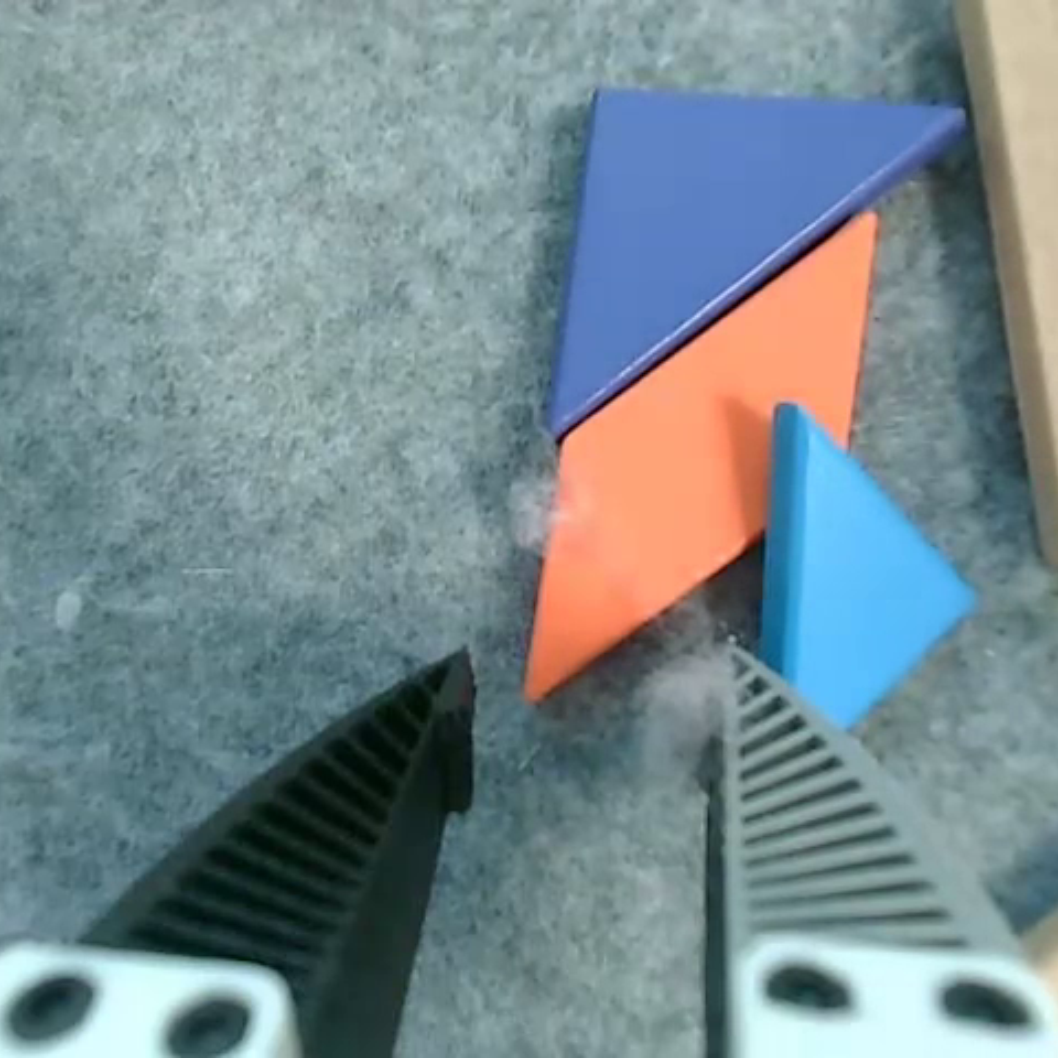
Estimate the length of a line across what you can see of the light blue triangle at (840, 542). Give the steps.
Physical size ≈ 2.0 cm
Endpoints: (761, 622), (887, 496)
Size in pixels = √((887 - 761)² + (622 - 496)²) = 178 px
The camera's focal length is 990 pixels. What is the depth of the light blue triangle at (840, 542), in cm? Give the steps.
Distance = focal length · physical size / size in pixels = 990 · 2.0 / 178 = 11.1 cm
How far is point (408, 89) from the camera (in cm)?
14.6
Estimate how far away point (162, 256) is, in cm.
15.1
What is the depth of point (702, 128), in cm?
12.9
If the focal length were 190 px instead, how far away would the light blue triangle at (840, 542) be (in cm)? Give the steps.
Distance = focal length · physical size / size in pixels = 190 · 2.0 / 178 = 2.1 cm
